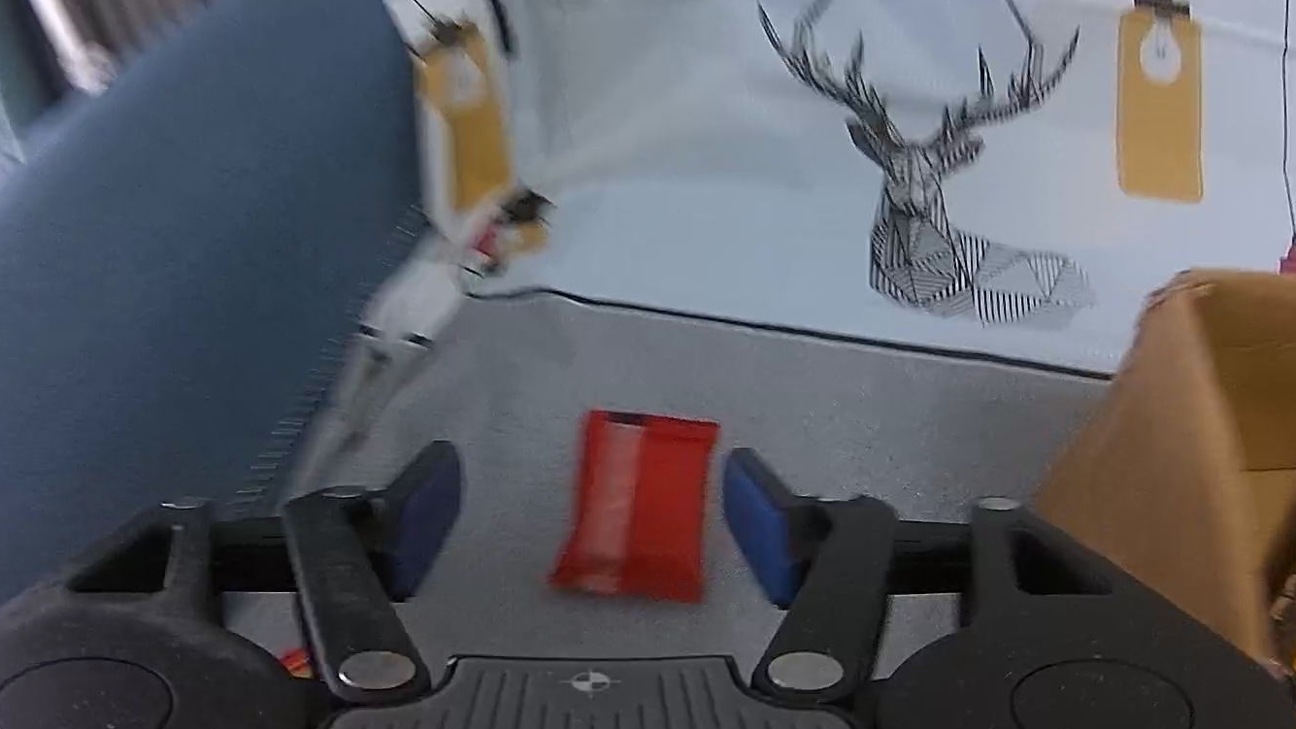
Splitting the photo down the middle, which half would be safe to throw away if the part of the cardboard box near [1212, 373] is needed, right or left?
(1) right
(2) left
(2)

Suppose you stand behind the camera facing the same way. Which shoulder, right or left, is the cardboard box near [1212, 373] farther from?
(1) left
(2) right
(1)

